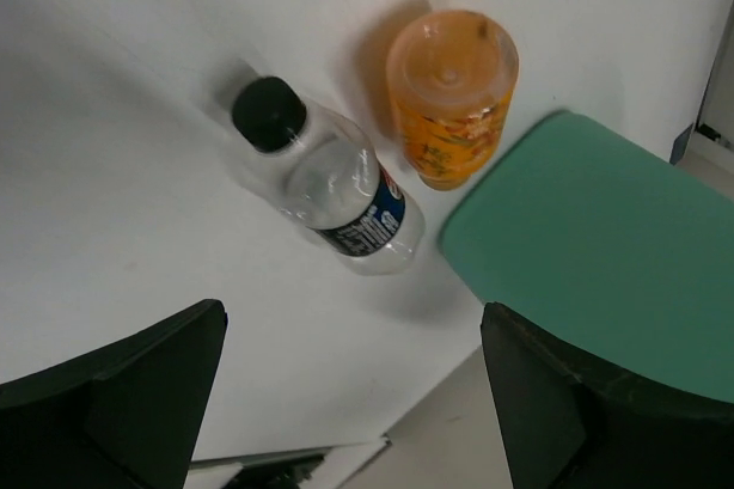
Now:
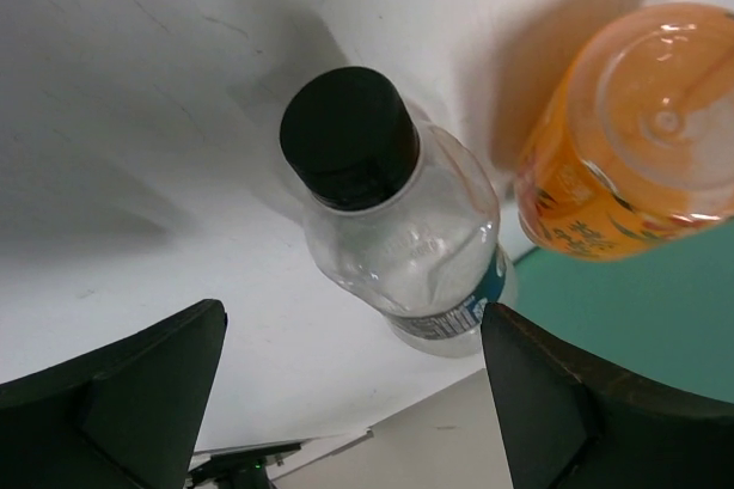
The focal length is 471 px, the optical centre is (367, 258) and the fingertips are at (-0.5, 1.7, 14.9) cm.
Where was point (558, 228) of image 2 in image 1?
[419, 156]
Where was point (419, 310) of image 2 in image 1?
[341, 217]
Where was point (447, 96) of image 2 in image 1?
[332, 92]
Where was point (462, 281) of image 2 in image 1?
[362, 193]
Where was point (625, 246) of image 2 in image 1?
[456, 153]
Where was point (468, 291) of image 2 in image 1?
[368, 199]
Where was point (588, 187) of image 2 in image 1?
[412, 118]
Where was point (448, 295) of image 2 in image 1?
[356, 204]
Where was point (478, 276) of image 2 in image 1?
[373, 189]
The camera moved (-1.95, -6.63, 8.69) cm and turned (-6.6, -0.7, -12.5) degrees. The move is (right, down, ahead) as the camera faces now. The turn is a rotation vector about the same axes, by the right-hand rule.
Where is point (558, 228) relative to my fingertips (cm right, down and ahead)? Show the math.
Match in image 1: (419, 156)
Lens distortion: small
Corrected for the turn = (419, 156) rotated by (6.6, 0.7, 12.5) degrees = (454, 113)
Disparity in y = 113 - 228 = -115 px
Pixels from centre = 113 - 258 = -145 px
Depth = (focal length * move down - pixels from centre * move ahead) / disparity = (471 * (-6.63) - (-145) * 8.69) / (-115) = (-3122.73 - (-1260.05)) / (-115) = -1862.68 / (-115) = 16.2 cm
Right of the camera = (x - centre x) * depth / focal length = (558 - 367) * 16.2 / 471 = 6.6 cm
Down from the camera = (y - centre y) * depth / focal length = (228 - 258) * 16.2 / 471 = -1.0 cm
From the fingertips = (right, down, depth) - fingertips = (6.6, -1.0, 16.2) - (-0.5, 1.7, 14.9) = (7.1, -2.7, 1.3) cm
Would the fingertips close on that exact spot? no
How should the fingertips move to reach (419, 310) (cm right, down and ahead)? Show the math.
Match in image 1: (341, 217)
Lens distortion: small
Corrected for the turn = (341, 217) rotated by (6.6, 0.7, 12.5) degrees = (362, 158)
Disparity in y = 158 - 310 = -152 px
Pixels from centre = 158 - 258 = -100 px
Depth = (focal length * move down - pixels from centre * move ahead) / disparity = (471 * (-6.63) - (-100) * 8.69) / (-152) = (-3122.73 - (-869)) / (-152) = -2253.73 / (-152) = 14.8 cm
Right of the camera = (x - centre x) * depth / focal length = (419 - 367) * 14.8 / 471 = 1.6 cm
Down from the camera = (y - centre y) * depth / focal length = (310 - 258) * 14.8 / 471 = 1.6 cm
From the fingertips = (right, down, depth) - fingertips = (1.6, 1.6, 14.8) - (-0.5, 1.7, 14.9) = (2.1, -0.1, -0.1) cm
Would the fingertips close on that exact spot? maybe
